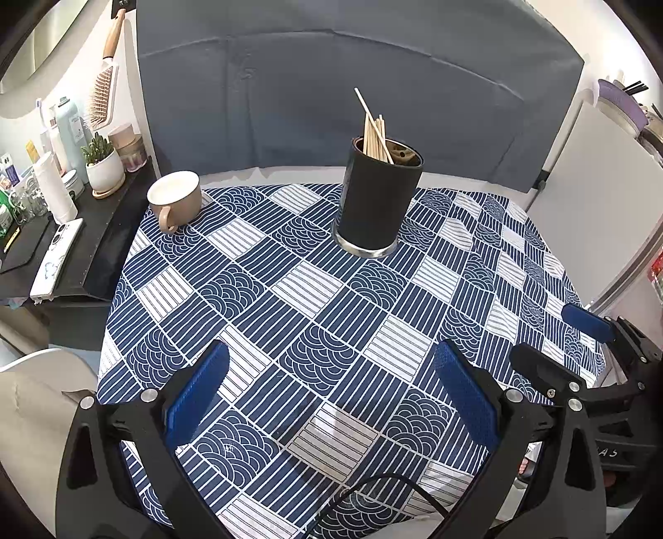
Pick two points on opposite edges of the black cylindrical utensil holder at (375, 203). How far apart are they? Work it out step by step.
True span: about 9.7 cm
Edge pixels: (343, 190), (408, 206)
Span in the image = sqrt((408 - 343)^2 + (206 - 190)^2) = 67 px
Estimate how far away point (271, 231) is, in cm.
41.7
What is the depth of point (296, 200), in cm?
47.8
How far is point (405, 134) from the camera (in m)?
0.518
